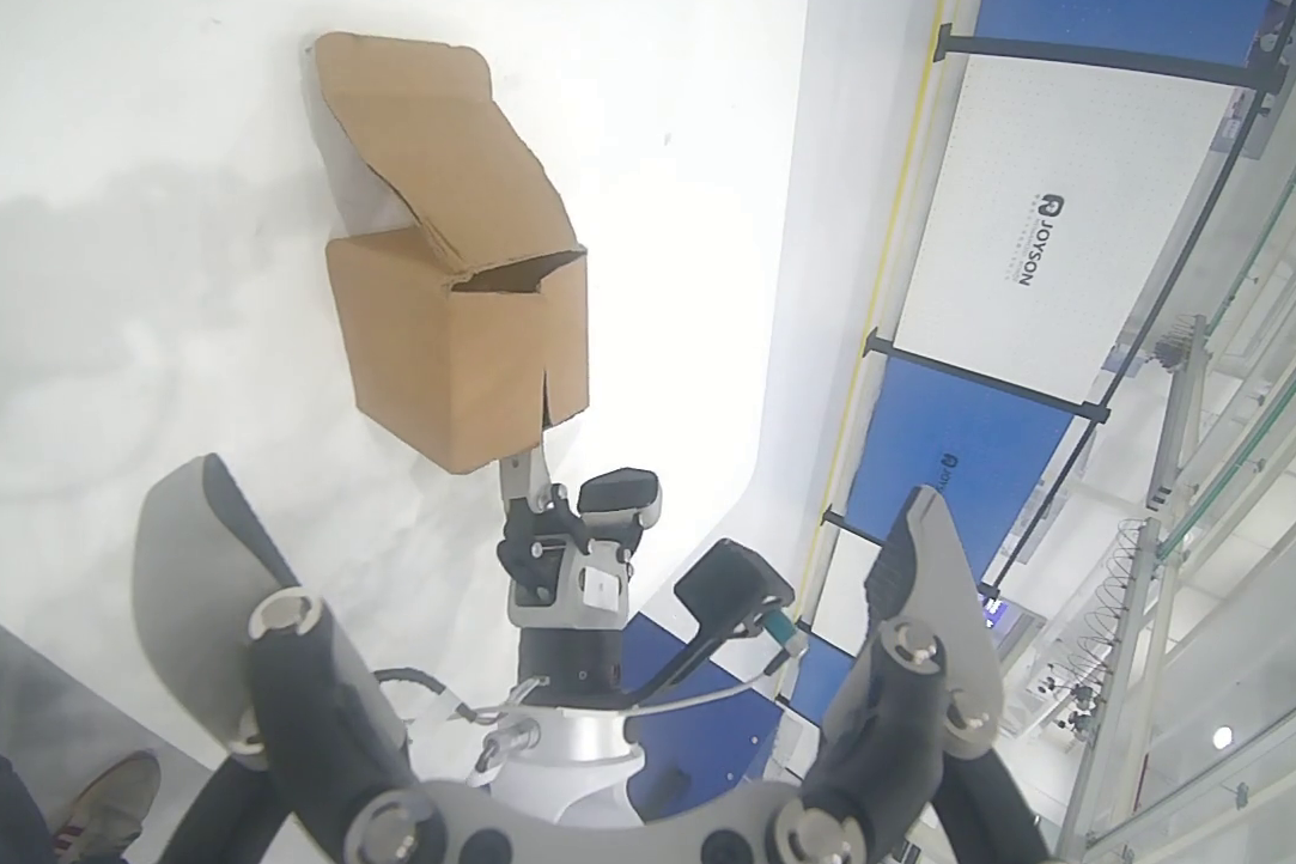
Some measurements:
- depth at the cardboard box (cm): 21.2
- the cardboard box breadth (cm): 10.5
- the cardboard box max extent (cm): 17.8
